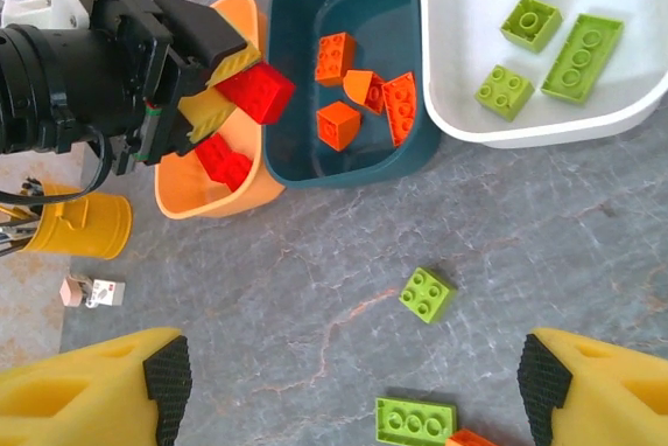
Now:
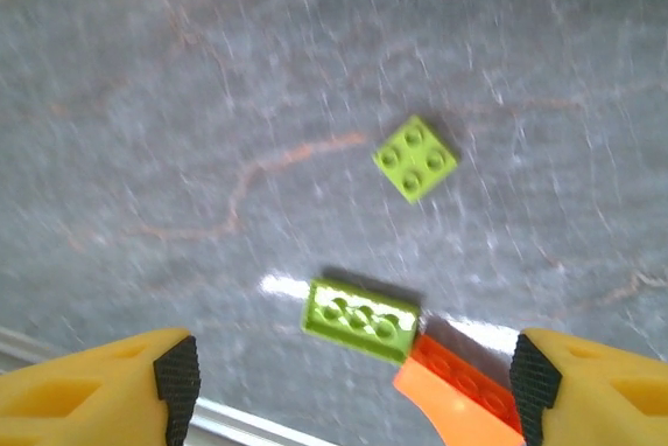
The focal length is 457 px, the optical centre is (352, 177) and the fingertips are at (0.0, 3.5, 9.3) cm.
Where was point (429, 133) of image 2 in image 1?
[428, 275]
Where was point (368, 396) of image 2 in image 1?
out of view
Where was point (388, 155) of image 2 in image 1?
[407, 295]
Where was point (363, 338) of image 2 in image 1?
[421, 439]
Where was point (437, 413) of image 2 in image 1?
out of view
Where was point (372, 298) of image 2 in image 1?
[420, 403]
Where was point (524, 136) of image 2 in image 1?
[491, 265]
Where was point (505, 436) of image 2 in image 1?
out of view
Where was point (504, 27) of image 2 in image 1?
[461, 203]
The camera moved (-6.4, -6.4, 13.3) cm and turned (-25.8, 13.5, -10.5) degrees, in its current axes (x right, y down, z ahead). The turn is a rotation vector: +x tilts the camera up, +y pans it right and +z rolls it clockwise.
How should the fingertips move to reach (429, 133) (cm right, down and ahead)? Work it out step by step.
In image 1: (428, 275)
Lens distortion: small
Corrected for the turn = (428, 275) rotated by (25.8, -13.5, 10.5) degrees = (319, 68)
Parallax in x = 319 - 429 = -110 px
Pixels from centre = 319 - 352 = -33 px
Depth = (focal length * move right - pixels from centre * move ahead) / parallax = (457 * (-6.4) - (-33) * 13.3) / (-110) = (-2924.8 - (-438.9)) / (-110) = -2485.9 / (-110) = 22.6 cm
Right of the camera = (x - centre x) * depth / focal length = (429 - 352) * 22.6 / 457 = 3.8 cm
Down from the camera = (y - centre y) * depth / focal length = (133 - 177) * 22.6 / 457 = -2.2 cm
From the fingertips = (right, down, depth) - fingertips = (3.8, -2.2, 22.6) - (0.0, 3.5, 9.3) = (3.8, -5.7, 13.3) cm
If I closed now, would that point be between the fingertips? no
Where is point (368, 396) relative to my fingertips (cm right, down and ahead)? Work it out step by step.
In image 1: out of view, so can't triangulate
Estimated depth ~ 27.1 cm
Right of the camera = (x - centre x) * depth / focal length = (368 - 352) * 27.1 / 457 = 0.9 cm
Down from the camera = (y - centre y) * depth / focal length = (396 - 177) * 27.1 / 457 = 13.0 cm
From the fingertips = (right, down, depth) - fingertips = (0.9, 13.0, 27.1) - (0.0, 3.5, 9.3) = (0.9, 9.5, 17.8) cm
If I closed now, would that point be between the fingertips? no
